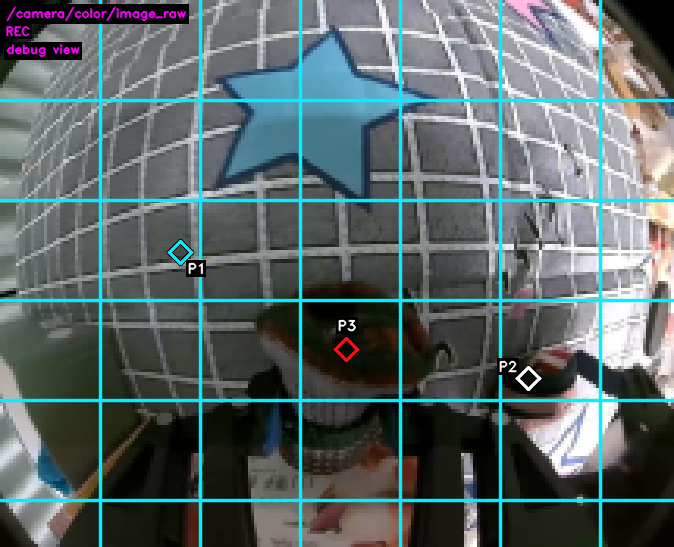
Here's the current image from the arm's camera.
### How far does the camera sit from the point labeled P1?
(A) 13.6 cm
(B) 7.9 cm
(A)

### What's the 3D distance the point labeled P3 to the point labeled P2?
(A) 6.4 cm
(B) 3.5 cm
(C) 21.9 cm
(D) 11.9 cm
(D)

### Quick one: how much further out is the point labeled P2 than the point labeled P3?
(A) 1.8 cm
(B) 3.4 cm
(B)

